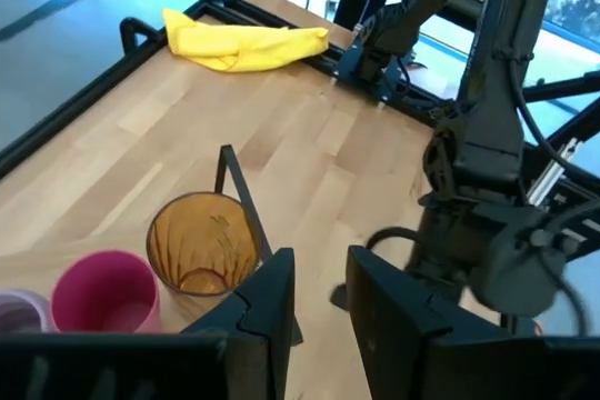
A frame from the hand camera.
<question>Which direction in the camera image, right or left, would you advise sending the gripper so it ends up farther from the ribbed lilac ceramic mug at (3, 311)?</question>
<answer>right</answer>
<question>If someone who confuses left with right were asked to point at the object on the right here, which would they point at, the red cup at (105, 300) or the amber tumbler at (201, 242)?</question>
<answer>the red cup</answer>
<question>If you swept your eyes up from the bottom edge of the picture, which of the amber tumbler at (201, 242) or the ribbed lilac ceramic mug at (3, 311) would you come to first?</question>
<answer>the ribbed lilac ceramic mug</answer>
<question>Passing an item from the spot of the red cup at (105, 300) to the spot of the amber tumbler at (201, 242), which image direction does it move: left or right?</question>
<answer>right</answer>
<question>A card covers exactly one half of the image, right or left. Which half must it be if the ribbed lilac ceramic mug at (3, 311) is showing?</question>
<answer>right</answer>
